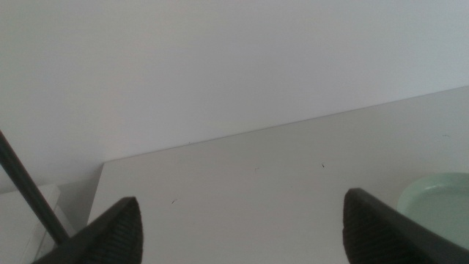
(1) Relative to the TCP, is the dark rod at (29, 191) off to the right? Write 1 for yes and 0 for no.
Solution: 0
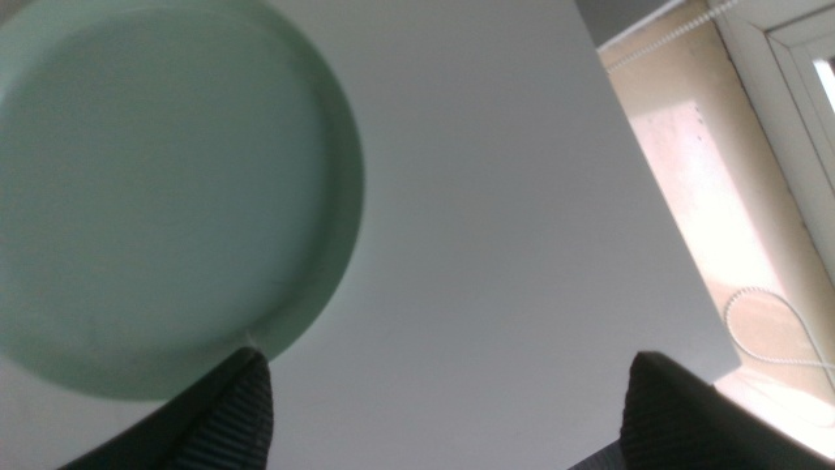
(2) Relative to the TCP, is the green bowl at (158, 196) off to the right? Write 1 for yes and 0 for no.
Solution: 0
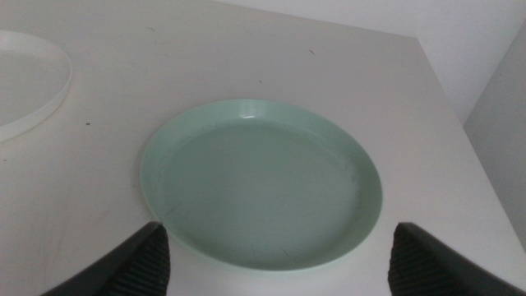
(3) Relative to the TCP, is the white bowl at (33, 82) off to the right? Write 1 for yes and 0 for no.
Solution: 0
